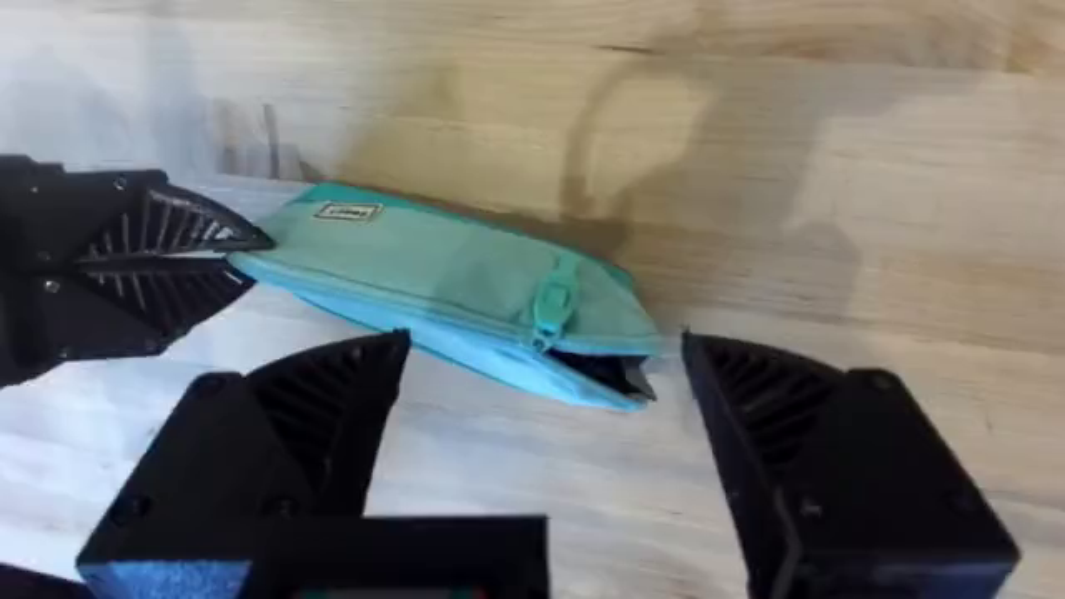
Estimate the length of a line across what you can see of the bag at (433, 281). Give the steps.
Physical size ≈ 21.7 cm
Opposite edges: (258, 223), (653, 355)
Size in pixels = √((653 − 258)² + (355 − 223)²) = 416 px
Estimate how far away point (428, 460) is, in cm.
41.5
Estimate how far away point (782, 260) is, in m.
0.34
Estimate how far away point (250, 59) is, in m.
0.37
